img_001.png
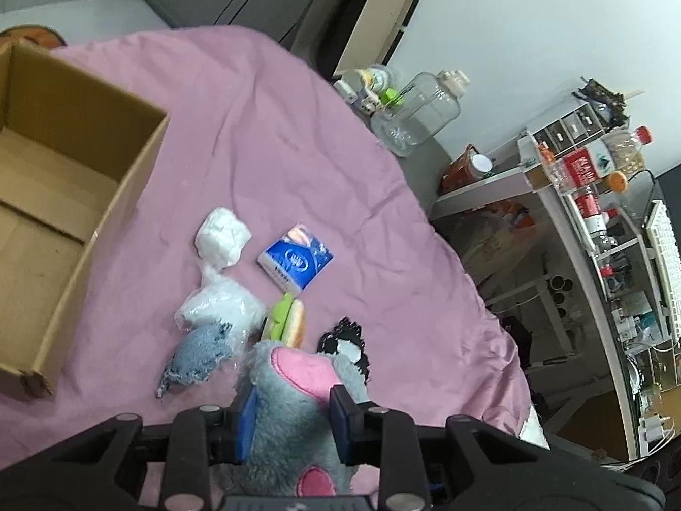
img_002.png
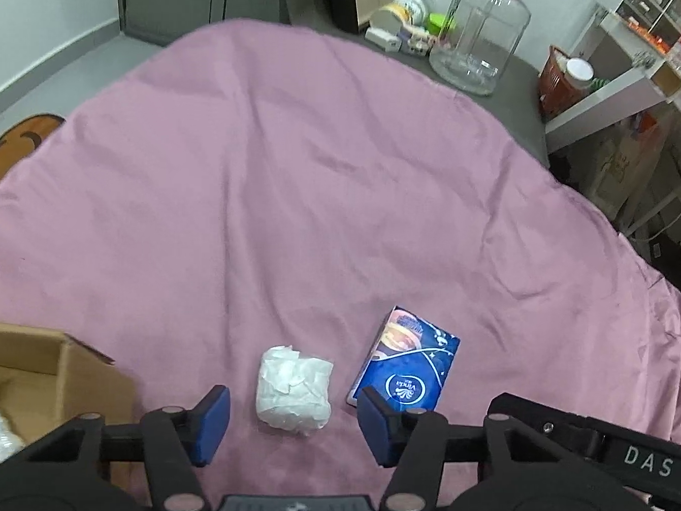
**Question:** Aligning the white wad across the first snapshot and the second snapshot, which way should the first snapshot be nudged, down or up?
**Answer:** down

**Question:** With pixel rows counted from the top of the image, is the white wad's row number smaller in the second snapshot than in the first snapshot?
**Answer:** no

